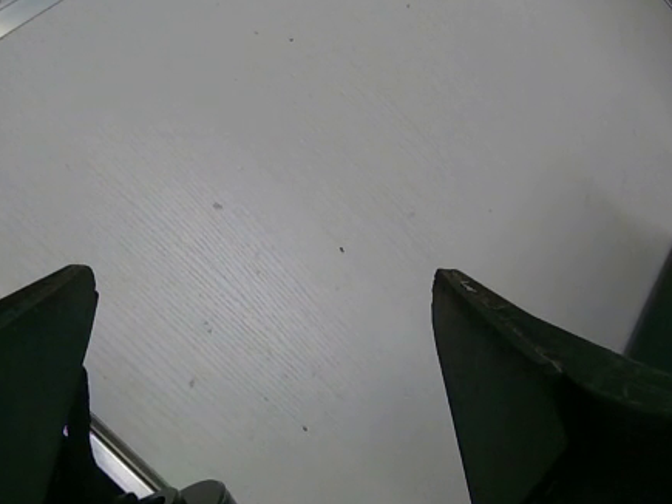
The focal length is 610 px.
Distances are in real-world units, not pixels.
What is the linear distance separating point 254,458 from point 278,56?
258 millimetres

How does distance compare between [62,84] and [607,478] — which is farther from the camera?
[62,84]

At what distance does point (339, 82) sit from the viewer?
0.429 meters

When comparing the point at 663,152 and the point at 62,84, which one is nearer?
the point at 62,84

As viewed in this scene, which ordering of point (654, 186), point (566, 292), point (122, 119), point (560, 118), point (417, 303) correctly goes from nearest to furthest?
point (122, 119)
point (417, 303)
point (566, 292)
point (560, 118)
point (654, 186)

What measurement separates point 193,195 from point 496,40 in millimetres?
315

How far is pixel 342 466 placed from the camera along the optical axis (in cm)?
36.6

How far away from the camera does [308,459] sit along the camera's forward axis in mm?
356

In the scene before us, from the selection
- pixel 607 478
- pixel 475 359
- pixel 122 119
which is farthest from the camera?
pixel 122 119

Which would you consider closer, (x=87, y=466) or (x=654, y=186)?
(x=87, y=466)

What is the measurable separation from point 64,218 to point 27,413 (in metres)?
0.230

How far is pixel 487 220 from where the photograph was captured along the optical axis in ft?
1.537

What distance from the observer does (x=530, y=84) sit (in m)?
0.532

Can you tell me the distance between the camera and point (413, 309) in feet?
1.367

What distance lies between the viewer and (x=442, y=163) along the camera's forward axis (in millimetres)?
460

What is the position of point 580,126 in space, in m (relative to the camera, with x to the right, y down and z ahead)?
(0.215, -0.112, 0.551)

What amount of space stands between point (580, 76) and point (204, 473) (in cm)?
47.4

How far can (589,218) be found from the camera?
20.72 inches

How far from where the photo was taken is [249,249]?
0.367m

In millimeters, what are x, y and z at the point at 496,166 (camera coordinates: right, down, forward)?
(125, -68, 486)

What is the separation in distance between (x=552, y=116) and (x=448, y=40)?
0.382 feet

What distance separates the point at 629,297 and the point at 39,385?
1.675ft

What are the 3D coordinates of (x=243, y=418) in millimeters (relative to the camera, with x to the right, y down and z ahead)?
(-52, 92, 342)
